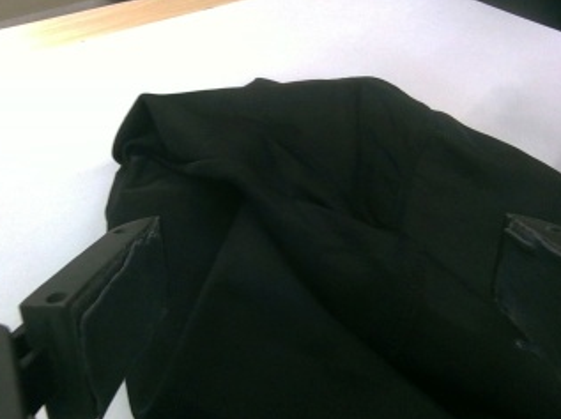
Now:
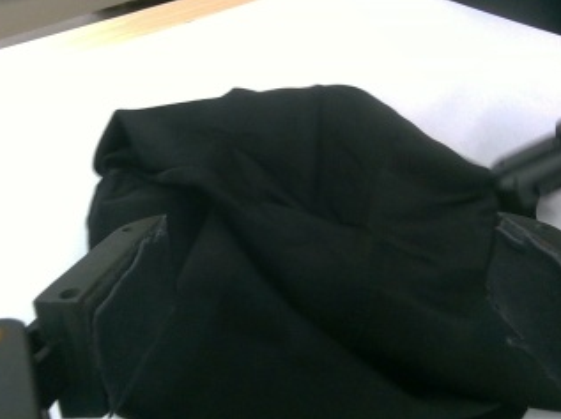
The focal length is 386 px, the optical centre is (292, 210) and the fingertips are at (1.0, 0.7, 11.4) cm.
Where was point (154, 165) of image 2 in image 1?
[182, 154]
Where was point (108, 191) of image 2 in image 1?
[129, 180]
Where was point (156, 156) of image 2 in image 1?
[184, 145]
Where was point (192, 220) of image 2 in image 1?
[222, 214]
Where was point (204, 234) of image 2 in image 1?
[235, 230]
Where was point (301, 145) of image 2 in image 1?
[340, 140]
